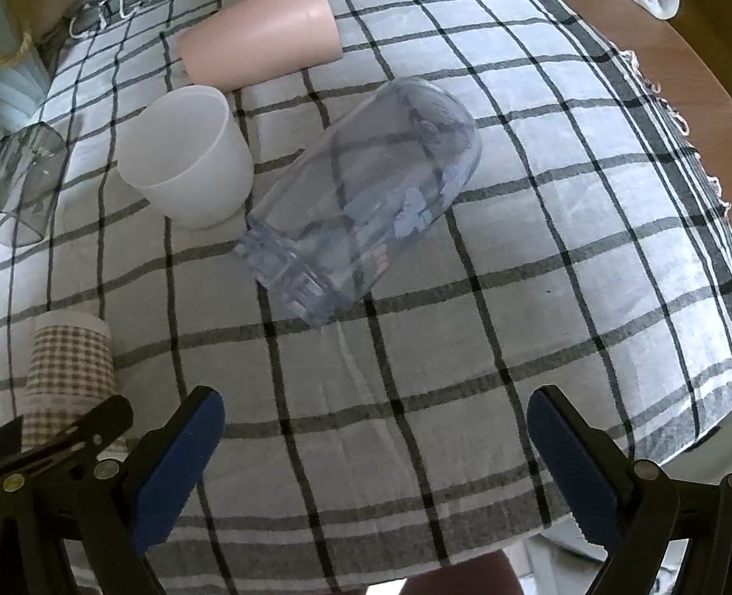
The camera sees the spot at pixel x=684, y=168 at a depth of 21 cm.
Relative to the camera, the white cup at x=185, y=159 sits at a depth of 16 cm.
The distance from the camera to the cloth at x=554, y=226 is 21 cm.
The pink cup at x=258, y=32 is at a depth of 20 cm.
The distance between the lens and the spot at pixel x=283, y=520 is 17 cm.
